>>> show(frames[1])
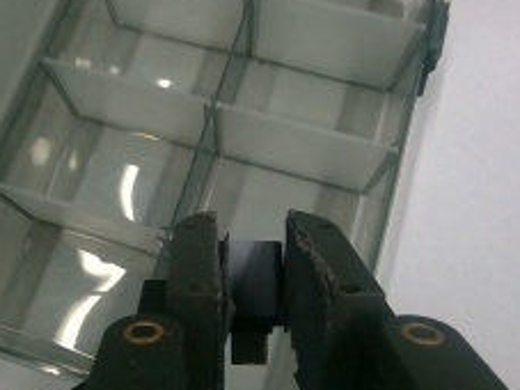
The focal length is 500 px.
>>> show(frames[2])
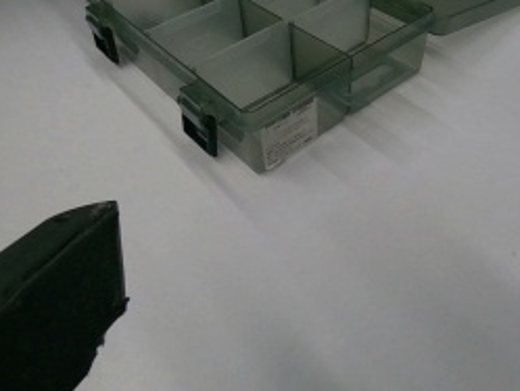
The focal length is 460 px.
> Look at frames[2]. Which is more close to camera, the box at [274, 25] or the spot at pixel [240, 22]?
the box at [274, 25]
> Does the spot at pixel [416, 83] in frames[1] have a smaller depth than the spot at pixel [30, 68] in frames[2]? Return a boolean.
true
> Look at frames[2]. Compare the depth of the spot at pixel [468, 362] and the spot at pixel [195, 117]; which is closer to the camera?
the spot at pixel [468, 362]
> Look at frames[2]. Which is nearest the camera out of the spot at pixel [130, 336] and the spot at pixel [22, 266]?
the spot at pixel [22, 266]
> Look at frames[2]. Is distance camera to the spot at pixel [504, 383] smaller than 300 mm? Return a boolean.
true
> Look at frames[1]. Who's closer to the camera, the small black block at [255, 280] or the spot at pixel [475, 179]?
the small black block at [255, 280]
